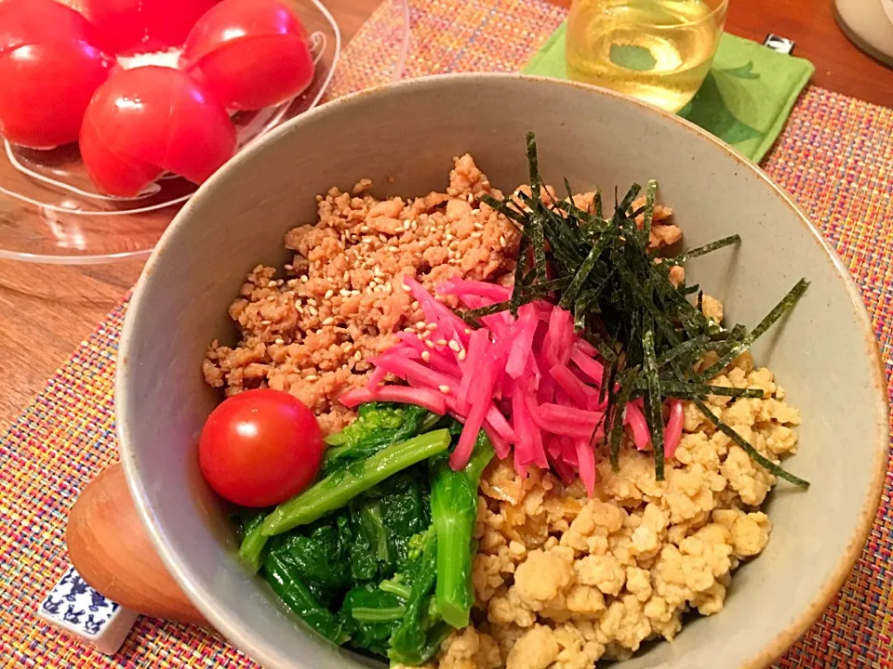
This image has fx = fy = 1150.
To fit around the green vegetable stem at x=457, y=530, the fingers should spread 9 mm.
Between the red tomato at x=153, y=130 and the green vegetable stem at x=457, y=530, the one lying at greater depth is the red tomato.
The photo places the green fabric coaster at a depth of 391 mm.
The estimated width of the red tomato at x=153, y=130 is 49 mm.
